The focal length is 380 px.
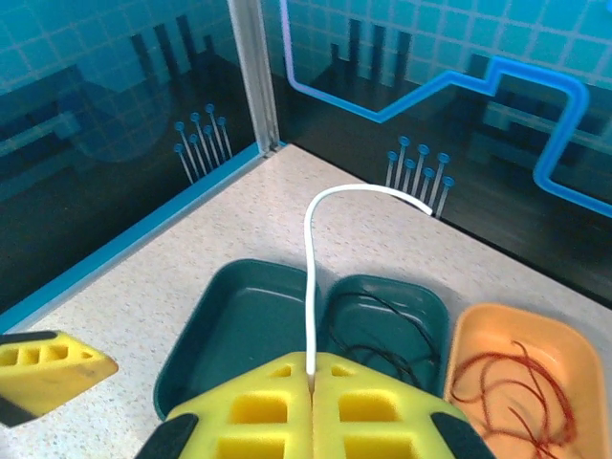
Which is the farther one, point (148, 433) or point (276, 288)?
point (276, 288)

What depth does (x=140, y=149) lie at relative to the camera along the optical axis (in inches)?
26.15

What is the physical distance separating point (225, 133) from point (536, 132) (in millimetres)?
574

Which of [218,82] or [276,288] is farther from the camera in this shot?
[218,82]

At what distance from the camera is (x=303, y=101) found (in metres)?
0.75

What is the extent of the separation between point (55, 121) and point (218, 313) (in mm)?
366

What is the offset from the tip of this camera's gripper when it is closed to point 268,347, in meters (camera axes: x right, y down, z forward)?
(-0.058, 0.129, 0.444)

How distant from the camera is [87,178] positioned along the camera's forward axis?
616mm

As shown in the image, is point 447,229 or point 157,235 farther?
point 157,235

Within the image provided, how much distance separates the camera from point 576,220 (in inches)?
20.08

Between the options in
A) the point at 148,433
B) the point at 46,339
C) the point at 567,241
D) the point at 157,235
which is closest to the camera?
the point at 46,339

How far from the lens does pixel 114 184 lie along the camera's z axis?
65.8cm

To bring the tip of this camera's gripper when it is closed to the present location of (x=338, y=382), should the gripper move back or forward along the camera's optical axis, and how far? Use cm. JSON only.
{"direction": "back", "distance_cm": 1.9}

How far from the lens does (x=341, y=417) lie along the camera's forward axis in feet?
0.23

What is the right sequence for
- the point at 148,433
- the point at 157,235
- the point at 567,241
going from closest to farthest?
the point at 148,433
the point at 567,241
the point at 157,235

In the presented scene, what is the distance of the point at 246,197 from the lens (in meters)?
0.75

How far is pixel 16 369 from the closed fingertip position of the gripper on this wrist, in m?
0.19

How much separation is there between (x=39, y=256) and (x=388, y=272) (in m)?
0.58

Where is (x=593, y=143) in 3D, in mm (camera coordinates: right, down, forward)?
(341, -107, 441)

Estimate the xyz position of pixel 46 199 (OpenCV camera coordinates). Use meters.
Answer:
(-0.410, -0.053, 0.582)

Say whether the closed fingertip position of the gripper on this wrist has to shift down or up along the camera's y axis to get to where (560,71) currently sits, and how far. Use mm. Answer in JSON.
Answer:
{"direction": "up", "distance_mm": 219}

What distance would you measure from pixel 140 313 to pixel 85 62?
14.96 inches

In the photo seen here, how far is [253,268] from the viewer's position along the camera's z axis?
1.868ft

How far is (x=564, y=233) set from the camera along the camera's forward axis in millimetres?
532

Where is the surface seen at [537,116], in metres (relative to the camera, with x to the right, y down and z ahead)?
(0.289, -0.147, 0.465)

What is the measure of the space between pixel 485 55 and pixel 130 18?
1.642ft

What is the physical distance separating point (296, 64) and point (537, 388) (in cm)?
64.4
